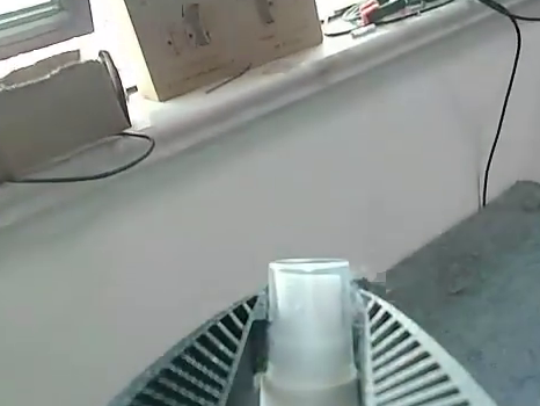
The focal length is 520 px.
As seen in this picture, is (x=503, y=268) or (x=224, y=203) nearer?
(x=224, y=203)

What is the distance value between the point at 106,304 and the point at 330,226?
0.245 metres

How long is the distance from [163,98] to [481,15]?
0.402 m

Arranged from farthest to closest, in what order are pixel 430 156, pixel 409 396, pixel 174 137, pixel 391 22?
pixel 430 156
pixel 391 22
pixel 174 137
pixel 409 396

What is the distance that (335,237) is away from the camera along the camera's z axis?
0.571 m

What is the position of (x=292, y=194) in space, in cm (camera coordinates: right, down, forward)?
(2.3, -0.9, 53.3)

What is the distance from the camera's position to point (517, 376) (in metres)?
0.428

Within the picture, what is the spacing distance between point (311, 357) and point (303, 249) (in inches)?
16.68

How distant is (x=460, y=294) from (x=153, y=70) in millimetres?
381

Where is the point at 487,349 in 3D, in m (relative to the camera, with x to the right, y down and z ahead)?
(0.198, 0.133, 0.466)

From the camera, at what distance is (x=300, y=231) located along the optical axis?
54.4 cm

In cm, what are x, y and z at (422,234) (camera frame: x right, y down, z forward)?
(19.2, 4.0, 65.0)

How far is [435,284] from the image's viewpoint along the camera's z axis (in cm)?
57.8

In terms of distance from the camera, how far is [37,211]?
1.312 feet

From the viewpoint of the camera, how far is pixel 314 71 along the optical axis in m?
0.514

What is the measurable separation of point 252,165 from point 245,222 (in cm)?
5.5

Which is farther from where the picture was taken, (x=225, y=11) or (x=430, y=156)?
(x=430, y=156)

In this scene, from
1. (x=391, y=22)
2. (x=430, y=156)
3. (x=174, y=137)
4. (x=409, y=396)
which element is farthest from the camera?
(x=430, y=156)

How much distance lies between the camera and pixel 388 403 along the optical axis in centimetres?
9.1

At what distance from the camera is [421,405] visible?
0.293 feet

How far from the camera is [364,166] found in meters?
0.581

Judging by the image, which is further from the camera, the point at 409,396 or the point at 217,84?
the point at 217,84
